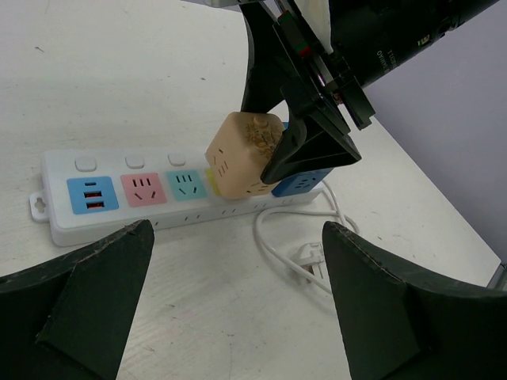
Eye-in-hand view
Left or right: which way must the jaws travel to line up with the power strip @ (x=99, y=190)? left
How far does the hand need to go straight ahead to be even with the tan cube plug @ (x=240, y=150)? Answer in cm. approximately 10.2 cm
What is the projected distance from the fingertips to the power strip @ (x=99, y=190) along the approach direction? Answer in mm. approximately 82 mm
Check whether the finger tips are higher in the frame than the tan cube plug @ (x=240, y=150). no
